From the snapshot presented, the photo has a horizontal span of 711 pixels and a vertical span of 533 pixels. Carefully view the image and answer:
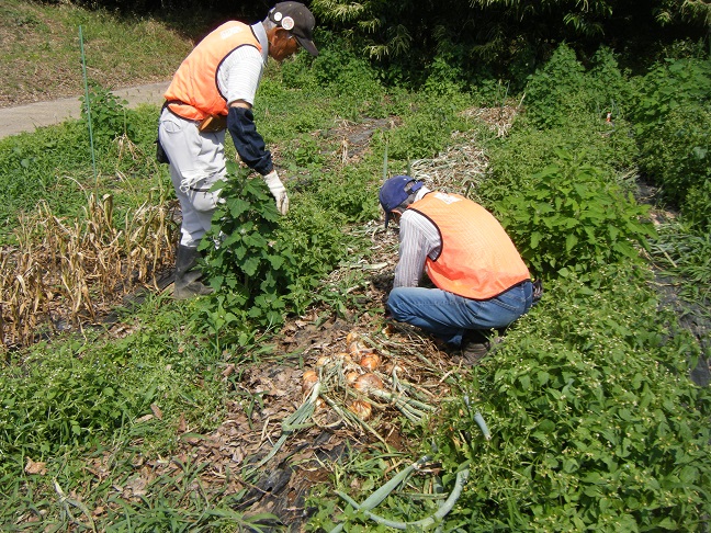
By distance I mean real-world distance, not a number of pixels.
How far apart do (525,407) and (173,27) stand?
17.7 m

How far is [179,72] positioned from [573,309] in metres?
3.29

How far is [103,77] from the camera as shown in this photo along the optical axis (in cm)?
1370

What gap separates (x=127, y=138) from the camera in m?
7.36

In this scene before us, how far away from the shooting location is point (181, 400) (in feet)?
12.1

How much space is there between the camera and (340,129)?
330 inches

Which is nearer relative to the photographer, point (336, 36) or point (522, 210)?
point (522, 210)

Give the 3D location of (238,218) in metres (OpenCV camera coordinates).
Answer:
(-0.77, -0.31, 4.00)

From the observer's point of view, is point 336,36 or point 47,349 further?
point 336,36

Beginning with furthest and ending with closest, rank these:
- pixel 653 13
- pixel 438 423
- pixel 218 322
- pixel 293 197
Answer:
pixel 653 13 → pixel 293 197 → pixel 218 322 → pixel 438 423

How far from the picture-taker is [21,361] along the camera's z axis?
427cm

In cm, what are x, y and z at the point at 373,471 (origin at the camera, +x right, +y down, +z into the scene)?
(9, 102, 302)

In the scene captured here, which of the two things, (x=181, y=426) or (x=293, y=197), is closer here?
(x=181, y=426)

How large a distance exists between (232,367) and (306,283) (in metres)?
0.86

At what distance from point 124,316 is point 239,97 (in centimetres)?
193

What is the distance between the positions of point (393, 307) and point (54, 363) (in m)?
2.10

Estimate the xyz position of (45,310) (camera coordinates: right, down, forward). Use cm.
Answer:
(-240, 34, 470)

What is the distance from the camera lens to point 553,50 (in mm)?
9734

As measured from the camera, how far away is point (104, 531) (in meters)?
3.03

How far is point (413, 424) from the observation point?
10.6ft

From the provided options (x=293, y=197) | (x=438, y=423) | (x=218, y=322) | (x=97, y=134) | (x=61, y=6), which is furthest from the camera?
(x=61, y=6)

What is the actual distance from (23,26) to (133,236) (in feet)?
42.0

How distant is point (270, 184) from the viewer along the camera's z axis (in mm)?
4449
